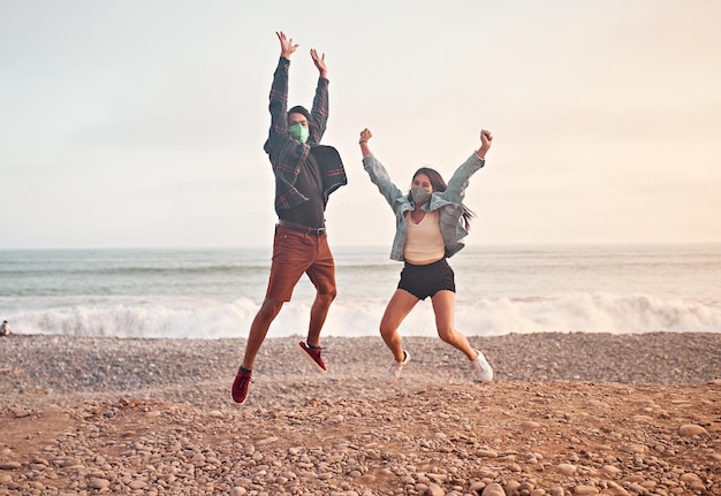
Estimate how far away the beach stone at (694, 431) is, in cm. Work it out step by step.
Opposite edges: (677, 430), (707, 430)
True span ≈ 27.3 cm
Apparent span = 707 − 677 = 30 px
Focal length ≈ 600 px
Distance = focal length × true span / apparent span = 600 × 27.3 / 30 = 546.0 cm
